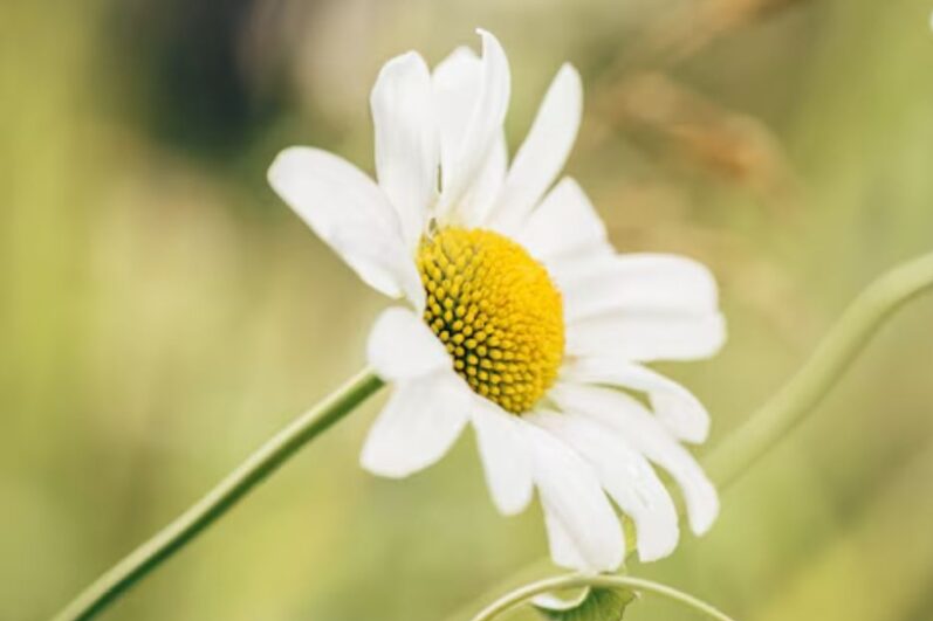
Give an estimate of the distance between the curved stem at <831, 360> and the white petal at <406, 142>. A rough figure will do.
0.08 m
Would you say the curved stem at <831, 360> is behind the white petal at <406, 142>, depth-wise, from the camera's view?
yes
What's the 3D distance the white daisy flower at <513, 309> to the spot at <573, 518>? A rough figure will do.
0.03 m
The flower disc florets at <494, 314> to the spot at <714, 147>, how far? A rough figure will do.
0.09 m
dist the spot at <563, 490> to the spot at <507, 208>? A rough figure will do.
0.04 m
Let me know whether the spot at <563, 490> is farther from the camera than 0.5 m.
no
